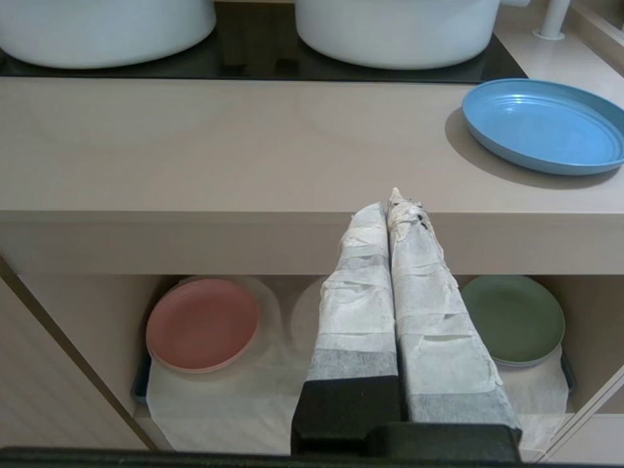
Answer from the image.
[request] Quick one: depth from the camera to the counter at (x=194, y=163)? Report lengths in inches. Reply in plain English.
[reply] Around 17.1 inches.
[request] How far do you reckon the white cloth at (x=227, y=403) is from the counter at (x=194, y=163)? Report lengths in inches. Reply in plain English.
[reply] About 17.6 inches, straight-line.
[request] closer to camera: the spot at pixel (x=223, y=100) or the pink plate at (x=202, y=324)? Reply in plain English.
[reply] Pretty sure it's the spot at pixel (x=223, y=100).
